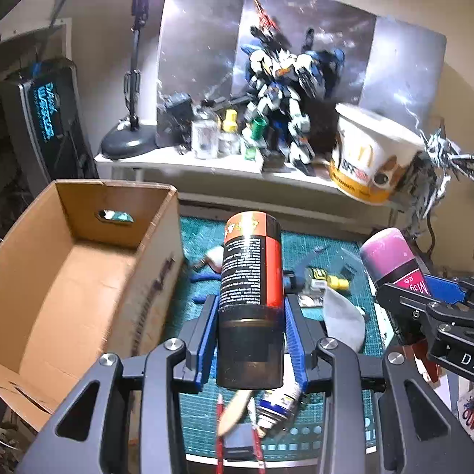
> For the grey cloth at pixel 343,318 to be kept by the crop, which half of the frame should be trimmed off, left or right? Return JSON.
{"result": "left"}
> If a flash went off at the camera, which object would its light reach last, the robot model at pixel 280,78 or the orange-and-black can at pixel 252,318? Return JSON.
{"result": "the robot model"}
